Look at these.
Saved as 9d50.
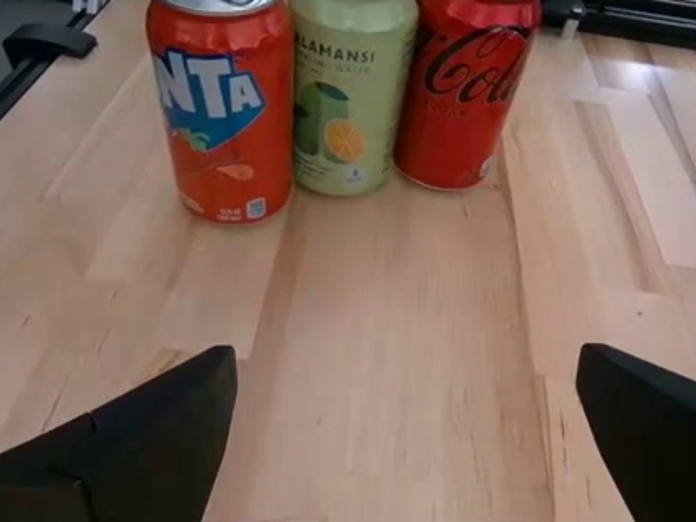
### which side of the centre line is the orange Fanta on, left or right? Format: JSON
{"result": "left"}

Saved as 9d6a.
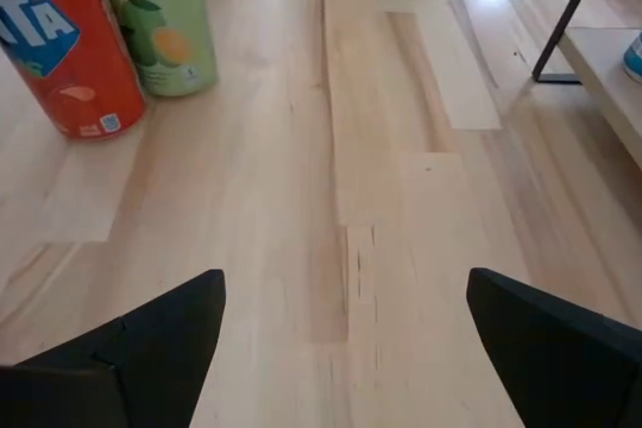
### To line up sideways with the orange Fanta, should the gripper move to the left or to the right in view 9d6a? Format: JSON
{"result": "left"}

